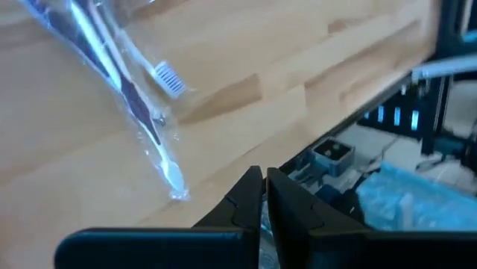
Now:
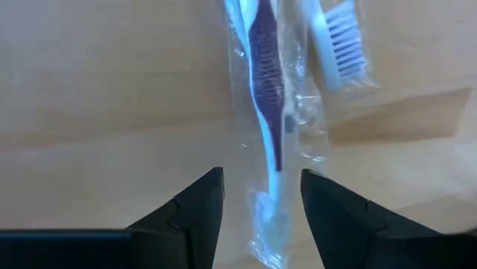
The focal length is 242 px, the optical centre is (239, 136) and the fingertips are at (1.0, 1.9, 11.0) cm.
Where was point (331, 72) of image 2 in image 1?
[169, 91]
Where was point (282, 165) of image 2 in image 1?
[160, 142]
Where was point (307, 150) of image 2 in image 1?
[171, 133]
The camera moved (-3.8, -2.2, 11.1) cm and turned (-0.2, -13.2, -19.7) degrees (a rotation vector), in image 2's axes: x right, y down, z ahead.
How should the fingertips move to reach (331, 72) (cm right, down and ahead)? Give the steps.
Match in image 1: (169, 91)
Lens distortion: small
With the camera's turn undone = (169, 91) rotated by (0.2, 13.2, 19.7) degrees = (244, 81)
Shift in x = 244 - 331 = -87 px
Pixels from centre = 244 - 239 = 5 px
Depth = (focal length * move right - pixels from centre * move ahead) / shift = (242 * (-3.8) - 5 * 11.1) / (-87) = (-919.6 - 55.5) / (-87) = -975.1 / (-87) = 11.2 cm
Right of the camera = (x - centre x) * depth / focal length = (331 - 239) * 11.2 / 242 = 4.3 cm
Down from the camera = (y - centre y) * depth / focal length = (72 - 136) * 11.2 / 242 = -3.0 cm
Offset = (right, down, depth) - fingertips = (4.3, -3.0, 11.2) - (1.0, 1.9, 11.0) = (3.3, -4.9, 0.2) cm
Would the fingertips close on that exact spot? no
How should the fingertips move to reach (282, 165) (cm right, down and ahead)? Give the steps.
Match in image 1: (160, 142)
Lens distortion: small
With the camera's turn undone = (160, 142) rotated by (0.2, 13.2, 19.7) degrees = (220, 124)
Shift in x = 220 - 282 = -62 px
Pixels from centre = 220 - 239 = -19 px
Depth = (focal length * move right - pixels from centre * move ahead) / shift = (242 * (-3.8) - (-19) * 11.1) / (-62) = (-919.6 - (-210.9)) / (-62) = -708.7 / (-62) = 11.4 cm
Right of the camera = (x - centre x) * depth / focal length = (282 - 239) * 11.4 / 242 = 2.0 cm
Down from the camera = (y - centre y) * depth / focal length = (165 - 136) * 11.4 / 242 = 1.4 cm
Offset = (right, down, depth) - fingertips = (2.0, 1.4, 11.4) - (1.0, 1.9, 11.0) = (1.0, -0.5, 0.4) cm
Would the fingertips close on that exact spot? maybe
